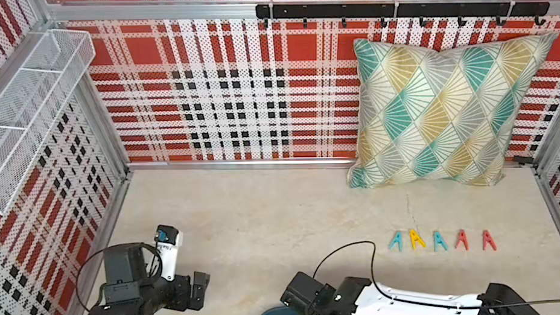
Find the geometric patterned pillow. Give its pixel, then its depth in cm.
(446, 114), 95.6 cm
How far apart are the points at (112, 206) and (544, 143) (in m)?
1.206
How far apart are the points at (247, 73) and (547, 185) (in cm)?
88.7
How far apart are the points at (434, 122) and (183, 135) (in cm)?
68.4
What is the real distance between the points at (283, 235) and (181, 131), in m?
0.420
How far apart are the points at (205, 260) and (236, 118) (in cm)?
39.3
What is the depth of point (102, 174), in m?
1.201
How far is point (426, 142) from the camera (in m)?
1.010
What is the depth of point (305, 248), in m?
1.075
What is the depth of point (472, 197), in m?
1.181
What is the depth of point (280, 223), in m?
1.109
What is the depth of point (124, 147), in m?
1.244
